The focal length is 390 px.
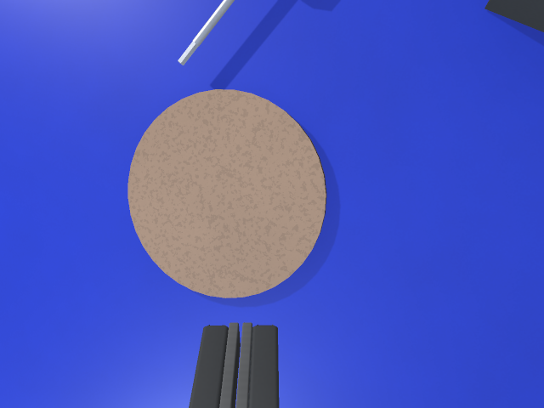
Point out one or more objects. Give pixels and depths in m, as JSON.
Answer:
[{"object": "coaster", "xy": [227, 193], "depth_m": 0.164}]

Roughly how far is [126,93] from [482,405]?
0.20m

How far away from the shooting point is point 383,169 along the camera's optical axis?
152 millimetres

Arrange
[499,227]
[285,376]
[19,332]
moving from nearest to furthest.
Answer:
[499,227], [285,376], [19,332]

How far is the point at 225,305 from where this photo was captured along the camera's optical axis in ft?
0.57

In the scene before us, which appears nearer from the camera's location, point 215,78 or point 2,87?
point 215,78

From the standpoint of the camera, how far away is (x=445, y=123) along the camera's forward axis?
5.72 inches

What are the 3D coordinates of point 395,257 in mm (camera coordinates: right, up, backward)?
(50, -22, -155)

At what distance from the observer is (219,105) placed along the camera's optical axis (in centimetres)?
16.1

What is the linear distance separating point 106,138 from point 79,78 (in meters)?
0.03

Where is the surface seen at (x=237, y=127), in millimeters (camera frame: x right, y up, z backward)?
(-14, 32, -160)

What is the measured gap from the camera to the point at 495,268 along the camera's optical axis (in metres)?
0.15

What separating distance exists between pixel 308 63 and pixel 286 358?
125 millimetres

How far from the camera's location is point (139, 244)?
181 mm

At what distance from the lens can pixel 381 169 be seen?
0.500ft

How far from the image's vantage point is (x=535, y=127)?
0.455 ft

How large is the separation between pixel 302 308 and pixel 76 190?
0.12m
